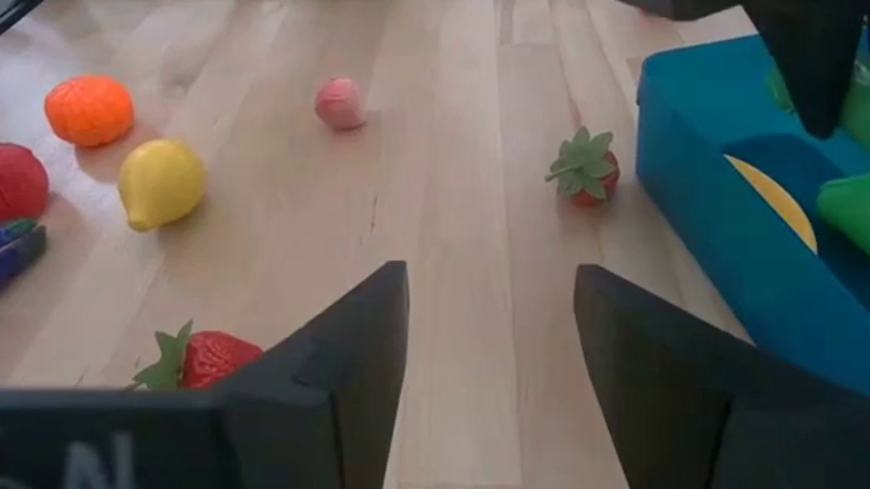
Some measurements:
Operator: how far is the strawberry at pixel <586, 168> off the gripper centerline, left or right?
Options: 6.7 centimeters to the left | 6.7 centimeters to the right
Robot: 6.7 centimeters to the right
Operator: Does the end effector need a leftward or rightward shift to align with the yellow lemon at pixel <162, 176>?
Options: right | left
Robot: left
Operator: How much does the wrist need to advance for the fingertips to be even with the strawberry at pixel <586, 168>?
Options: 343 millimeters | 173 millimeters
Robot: 173 millimeters
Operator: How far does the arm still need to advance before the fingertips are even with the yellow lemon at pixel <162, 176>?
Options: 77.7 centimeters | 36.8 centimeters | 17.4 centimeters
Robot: 17.4 centimeters
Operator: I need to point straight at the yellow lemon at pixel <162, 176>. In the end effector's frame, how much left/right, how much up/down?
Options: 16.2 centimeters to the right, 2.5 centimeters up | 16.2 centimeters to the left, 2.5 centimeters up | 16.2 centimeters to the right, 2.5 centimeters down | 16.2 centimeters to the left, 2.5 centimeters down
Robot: 16.2 centimeters to the left, 2.5 centimeters down
